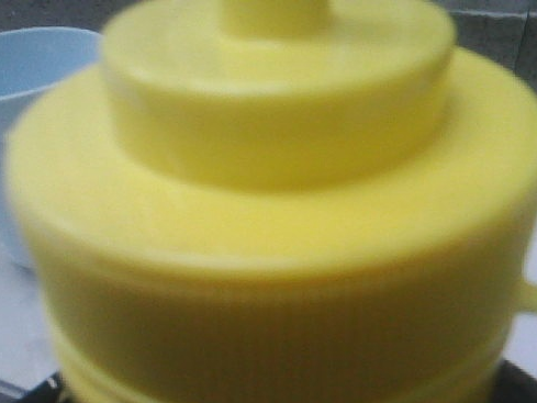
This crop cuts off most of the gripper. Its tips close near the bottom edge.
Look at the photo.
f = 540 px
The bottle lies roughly 5 cm from the fingertips.
